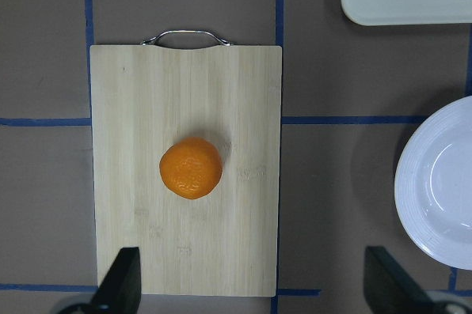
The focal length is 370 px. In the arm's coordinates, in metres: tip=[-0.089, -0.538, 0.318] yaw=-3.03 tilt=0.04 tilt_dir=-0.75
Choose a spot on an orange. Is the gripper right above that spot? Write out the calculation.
Orange: pixel (191, 164)
Going straight down, the gripper lands at: (239, 150)
Gap right in the picture ≈ -0.054 m
Gap up in the picture ≈ -0.004 m
Picture right, in the arm's axes = (cos(yaw), sin(yaw)) = (cos(-3.03), sin(-3.03)) = (-0.994, -0.111)
Picture up, in the arm's axes = (-sin(yaw), cos(yaw)) = (0.111, -0.994)
Move = gap right × picture right + gap up × picture up = -0.054 × (-0.994, -0.111) + (-0.004) × (0.111, -0.994) = (0.053, 0.010) m
Target = tip + move = (-0.089, -0.538) + (0.053, 0.010) = (-0.036, -0.528) m
Length of the move = √(0.053² + 0.010²) = 0.054 m
Lined up (within 0.02 m)? 0.054 ≥ 0.02, so no
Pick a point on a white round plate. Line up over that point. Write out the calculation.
White round plate: pixel (434, 171)
Going straight down, the gripper lands at: (239, 150)
Gap right in the picture ≈ 0.244 m
Gap up in the picture ≈ -0.031 m
Picture right, in the arm's axes = (cos(yaw), sin(yaw)) = (cos(-3.03), sin(-3.03)) = (-0.994, -0.111)
Picture up, in the arm's axes = (-sin(yaw), cos(yaw)) = (0.111, -0.994)
Move = gap right × picture right + gap up × picture up = 0.244 × (-0.994, -0.111) + (-0.031) × (0.111, -0.994) = (-0.246, 0.004) m
Target = tip + move = (-0.089, -0.538) + (-0.246, 0.004) = (-0.335, -0.534) m
Length of the move = √((-0.246)² + 0.004²) = 0.246 m
Lined up before moving (within 0.02 m)? 0.246 ≥ 0.02, so no
